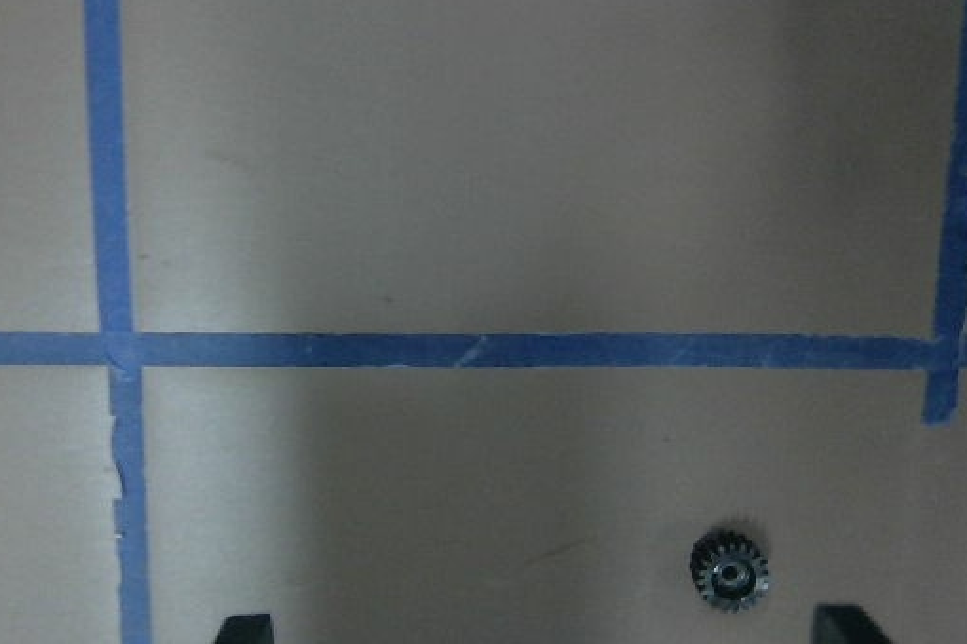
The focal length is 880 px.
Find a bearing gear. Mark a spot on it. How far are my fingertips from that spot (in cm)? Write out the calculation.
Where the fingertips would meet: pixel (536, 629), depth ~ 16.0 cm
Bearing gear: pixel (732, 576), depth ~ 26.8 cm
Ahead = object depth - fingertip depth = 26.8 - 16.0 = 10.8 cm
Right of the fingertips ~ 6.8 cm
Down from the fingertips ~ 2.3 cm
Straight-line distance = sqrt(ahead**2 + right**2 + down**2) = sqrt(10.8**2 + 6.8**2 + 2.3**2) = 13.0 cm
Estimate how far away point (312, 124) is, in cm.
25.1
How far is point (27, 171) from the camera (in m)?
0.253
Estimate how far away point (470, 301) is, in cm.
25.8
